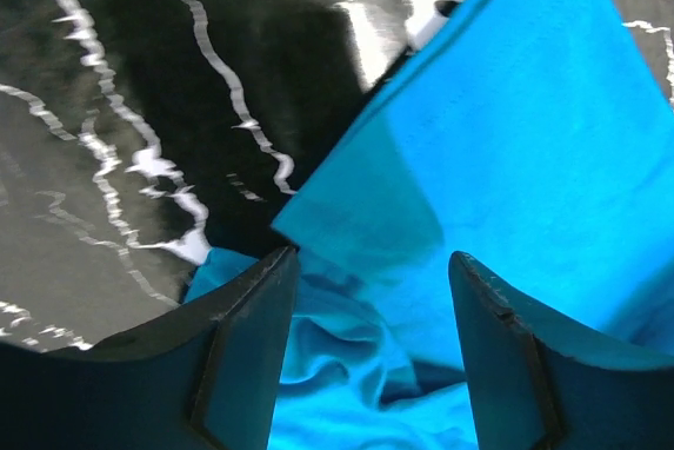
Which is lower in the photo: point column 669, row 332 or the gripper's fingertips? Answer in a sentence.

Point column 669, row 332 is lower in the photo.

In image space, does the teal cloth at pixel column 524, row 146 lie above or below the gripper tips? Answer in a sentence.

In the photo, the teal cloth at pixel column 524, row 146 is above the gripper tips.

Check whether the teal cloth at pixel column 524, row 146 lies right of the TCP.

yes

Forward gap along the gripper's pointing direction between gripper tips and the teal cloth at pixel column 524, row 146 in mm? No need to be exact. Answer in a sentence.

The remaining forward travel before the fingers are even with the teal cloth at pixel column 524, row 146 is 30 mm.

